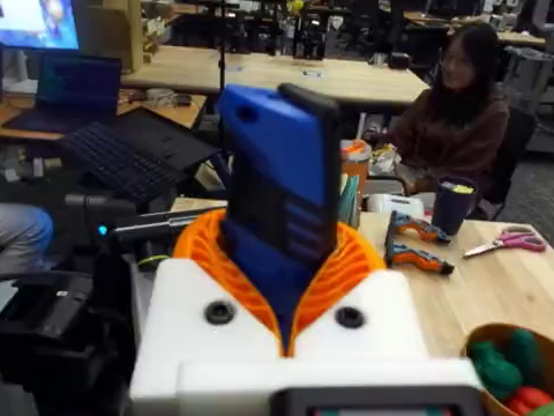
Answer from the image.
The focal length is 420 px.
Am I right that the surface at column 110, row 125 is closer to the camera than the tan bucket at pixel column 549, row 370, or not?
no
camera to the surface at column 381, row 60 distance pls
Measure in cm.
324.5 centimeters
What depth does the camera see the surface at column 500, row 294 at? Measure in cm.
71.3 centimeters
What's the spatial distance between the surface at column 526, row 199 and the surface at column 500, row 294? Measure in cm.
275.4 centimeters
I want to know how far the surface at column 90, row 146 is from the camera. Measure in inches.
45.2 inches
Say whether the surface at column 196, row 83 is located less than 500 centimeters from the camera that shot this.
yes
